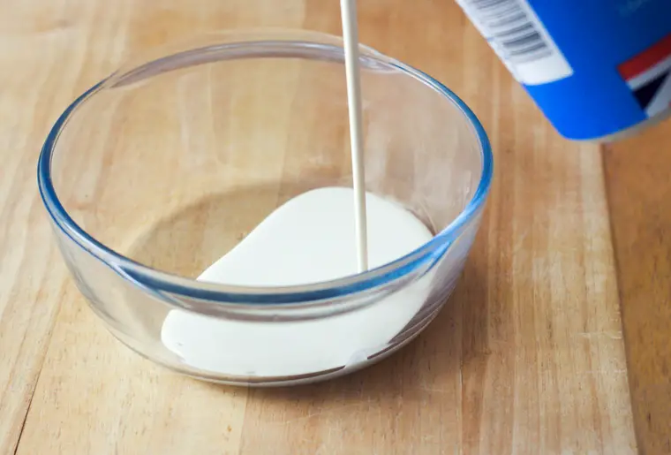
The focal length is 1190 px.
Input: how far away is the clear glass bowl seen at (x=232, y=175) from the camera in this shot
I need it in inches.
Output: About 23.1 inches
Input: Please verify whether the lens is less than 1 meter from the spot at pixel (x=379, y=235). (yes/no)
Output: Yes
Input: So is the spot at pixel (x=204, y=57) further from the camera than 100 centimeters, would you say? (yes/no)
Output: No
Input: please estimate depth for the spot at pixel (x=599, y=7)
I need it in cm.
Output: About 39.1 centimeters
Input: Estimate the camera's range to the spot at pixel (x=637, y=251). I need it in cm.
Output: About 53.1 centimeters
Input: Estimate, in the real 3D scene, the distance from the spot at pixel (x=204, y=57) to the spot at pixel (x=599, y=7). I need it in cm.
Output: About 23.6 centimeters
